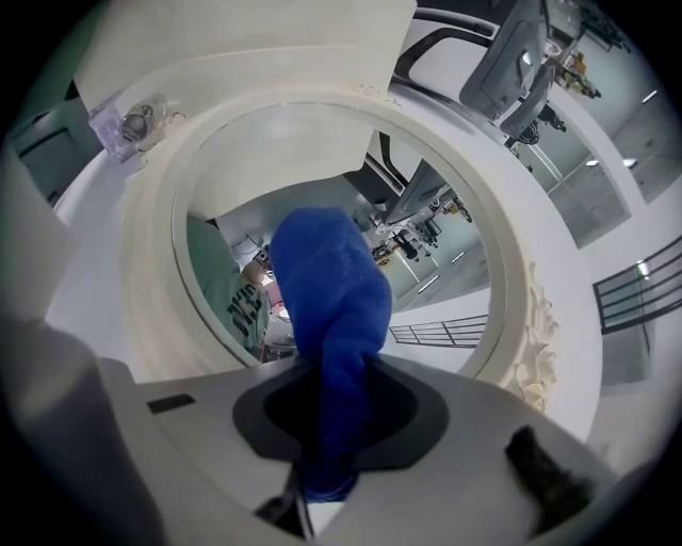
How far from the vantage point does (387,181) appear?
0.90 metres

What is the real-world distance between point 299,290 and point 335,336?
0.04 metres

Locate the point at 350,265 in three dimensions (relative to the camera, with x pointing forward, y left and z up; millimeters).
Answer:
(103, -3, 5)

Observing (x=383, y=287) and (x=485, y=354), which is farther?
(x=485, y=354)

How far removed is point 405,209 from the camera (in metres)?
1.01

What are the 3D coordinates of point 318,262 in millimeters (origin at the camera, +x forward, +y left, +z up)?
(102, 17, 6)

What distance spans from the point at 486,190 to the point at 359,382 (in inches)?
13.47

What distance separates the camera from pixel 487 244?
0.21 meters

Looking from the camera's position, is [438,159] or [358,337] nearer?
[358,337]

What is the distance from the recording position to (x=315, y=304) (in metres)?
0.10

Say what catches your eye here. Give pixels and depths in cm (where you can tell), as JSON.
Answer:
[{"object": "blue cloth", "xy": [325, 288], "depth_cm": 9.9}, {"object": "vanity mirror", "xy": [427, 149]}]

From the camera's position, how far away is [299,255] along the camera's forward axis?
104 mm

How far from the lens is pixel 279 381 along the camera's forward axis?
0.06m

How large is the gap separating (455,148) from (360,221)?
3299 millimetres

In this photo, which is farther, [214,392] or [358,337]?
[358,337]

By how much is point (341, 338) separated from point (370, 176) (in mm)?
1127

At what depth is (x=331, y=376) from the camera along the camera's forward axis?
3.21 inches

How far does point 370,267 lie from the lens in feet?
0.35
